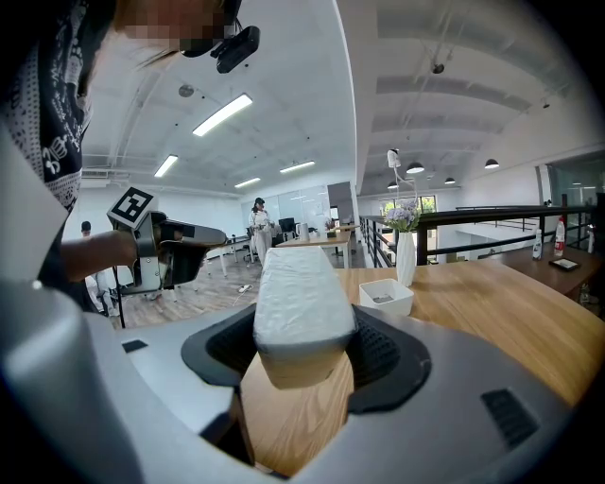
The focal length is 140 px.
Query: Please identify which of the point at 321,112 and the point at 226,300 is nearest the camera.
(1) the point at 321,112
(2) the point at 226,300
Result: 2
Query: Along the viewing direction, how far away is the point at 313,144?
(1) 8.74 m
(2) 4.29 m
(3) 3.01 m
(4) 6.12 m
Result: 2
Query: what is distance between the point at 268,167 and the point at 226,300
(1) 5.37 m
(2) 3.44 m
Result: 1
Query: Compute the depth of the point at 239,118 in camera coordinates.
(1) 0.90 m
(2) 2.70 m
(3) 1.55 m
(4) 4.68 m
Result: 2
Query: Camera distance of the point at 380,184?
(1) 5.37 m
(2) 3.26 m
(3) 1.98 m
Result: 1
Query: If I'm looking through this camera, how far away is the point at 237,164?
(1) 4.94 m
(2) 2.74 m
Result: 1
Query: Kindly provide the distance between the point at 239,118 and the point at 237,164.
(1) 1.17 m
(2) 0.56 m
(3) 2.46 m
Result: 3
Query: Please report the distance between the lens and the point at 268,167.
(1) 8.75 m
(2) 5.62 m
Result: 2
